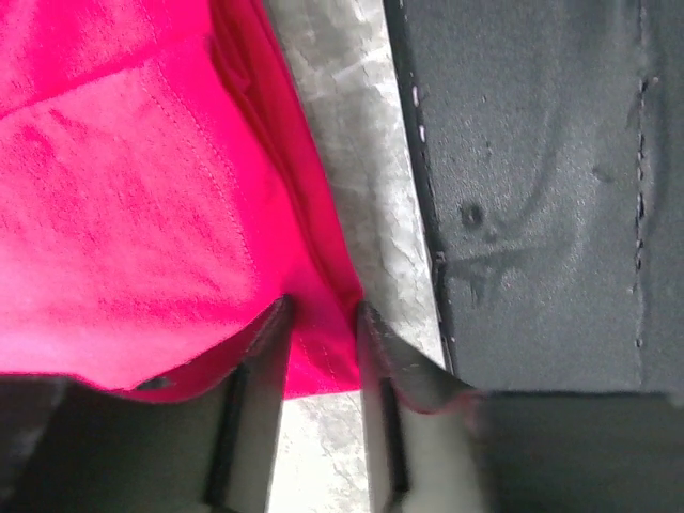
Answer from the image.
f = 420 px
Can you tell if the black strip at (535, 191) is closer to the camera than the spot at pixel (160, 362)?
=> yes
What distance is the spot at pixel (422, 168) from the camera at? (Unit: cm)
=> 13.2
What's the camera depth reading for the spot at pixel (295, 60)? (Unit: cm)
=> 12.4
What is the depth value of the spot at pixel (75, 55)? (Unit: cm)
=> 12.4
What's the depth of the spot at pixel (25, 68) in this frame? (Unit: cm)
=> 12.7
Looking at this photo, what's the depth of the spot at pixel (662, 22)? (Unit: cm)
=> 10.8
distance from camera to the spot at pixel (606, 381)? (Unit: cm)
=> 14.9
